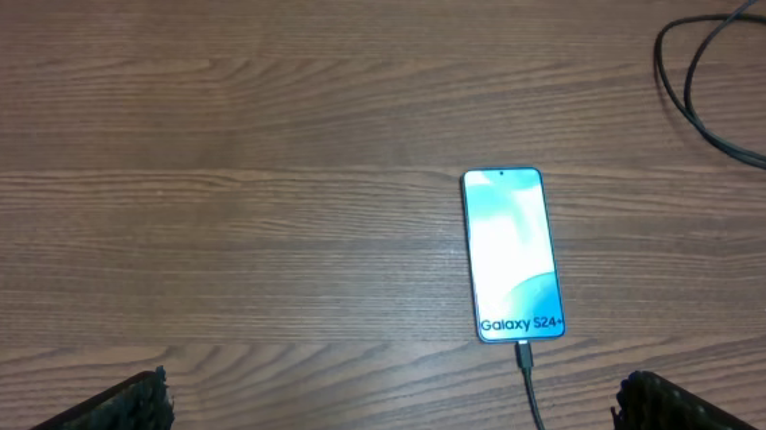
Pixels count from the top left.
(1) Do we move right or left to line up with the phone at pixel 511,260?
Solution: right
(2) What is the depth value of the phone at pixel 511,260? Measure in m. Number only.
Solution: 0.388
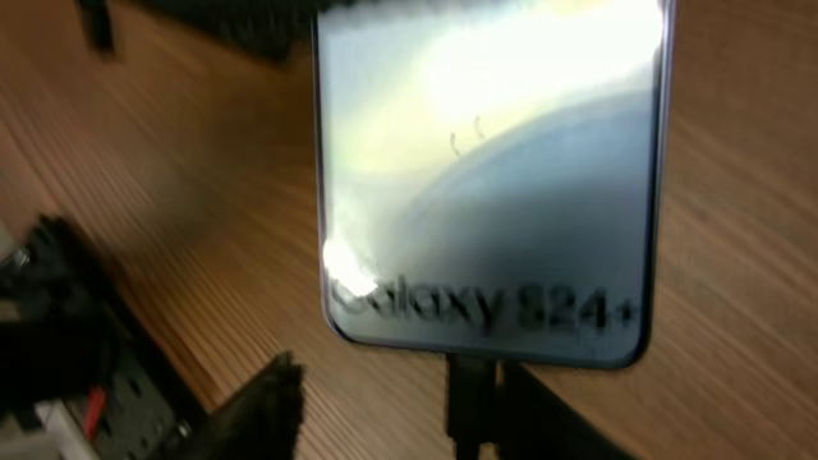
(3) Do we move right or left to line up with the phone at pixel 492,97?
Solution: right
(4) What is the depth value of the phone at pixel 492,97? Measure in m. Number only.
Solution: 0.088
